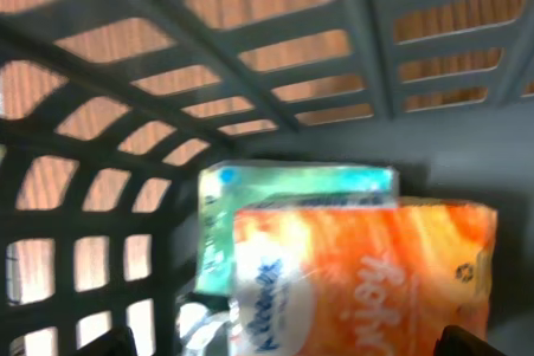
[request] To crop the orange packet @ 359,278 out of this picture while leaving the teal packet @ 238,183 in, which edge, right or left, should the crop come from? Format: JSON
[reply] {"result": "right"}
[request] A speaker who always confuses left and right asks for 'the right one' of the teal packet @ 238,183 and the orange packet @ 359,278 in this picture. Which do they actually want, the orange packet @ 359,278 or the teal packet @ 238,183? Format: JSON
[reply] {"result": "the teal packet"}
